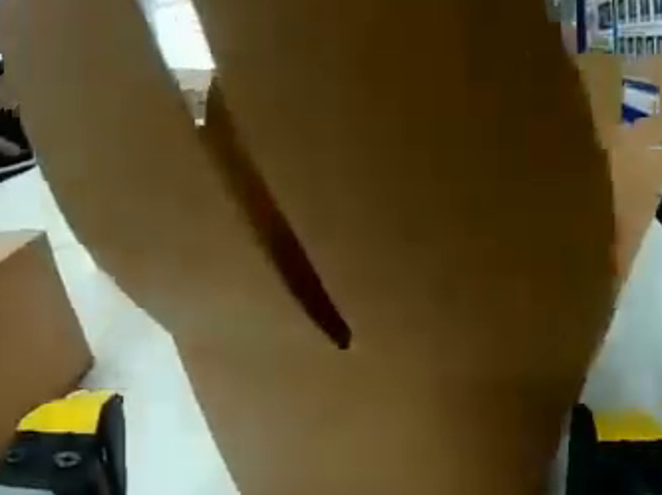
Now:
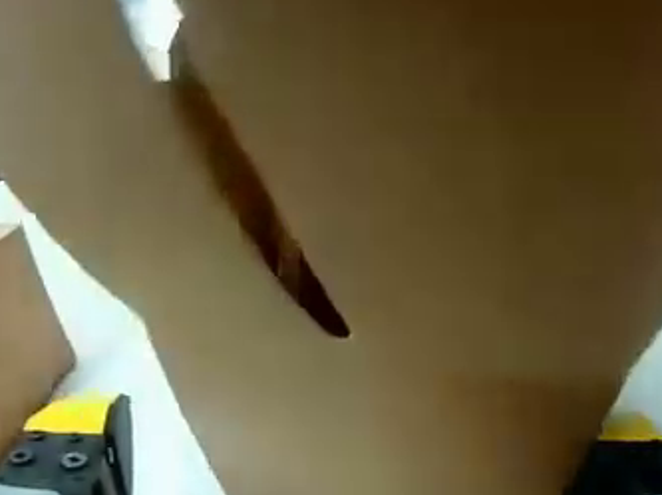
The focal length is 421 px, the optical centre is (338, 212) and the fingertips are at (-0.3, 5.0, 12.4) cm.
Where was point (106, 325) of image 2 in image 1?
[124, 328]
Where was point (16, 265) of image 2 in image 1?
[40, 270]
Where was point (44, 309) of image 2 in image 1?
[65, 312]
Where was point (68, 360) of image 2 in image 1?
[86, 361]
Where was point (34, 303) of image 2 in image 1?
[56, 306]
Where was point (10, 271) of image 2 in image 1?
[34, 276]
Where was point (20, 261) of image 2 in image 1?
[43, 266]
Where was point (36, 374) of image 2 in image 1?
[56, 374]
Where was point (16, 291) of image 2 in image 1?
[39, 294]
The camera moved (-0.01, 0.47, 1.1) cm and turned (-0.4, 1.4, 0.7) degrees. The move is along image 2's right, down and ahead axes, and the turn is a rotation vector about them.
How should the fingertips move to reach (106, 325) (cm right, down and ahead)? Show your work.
Same point in image 1: (124, 328)
Lens distortion: too large to triangulate
Depth by eye ≈ 22.4 cm
Right of the camera ≈ -14.3 cm
Down from the camera ≈ 6.9 cm
Offset = (right, down, depth) − fingertips = (-14.3, 6.9, 22.4) − (-0.3, 5.0, 12.4) = (-14.0, 1.9, 10.0) cm
Between the fingers? no
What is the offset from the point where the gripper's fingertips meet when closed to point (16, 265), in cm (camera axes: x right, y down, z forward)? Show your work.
Same point in image 1: (40, 270)
Lens distortion: too large to triangulate
Depth by eye ≈ 15.6 cm
Right of the camera ≈ -15.3 cm
Down from the camera ≈ 2.5 cm
Offset = (right, down, depth) − fingertips = (-15.3, 2.5, 15.6) − (-0.3, 5.0, 12.4) = (-15.0, -2.5, 3.2) cm
Between the fingers? no
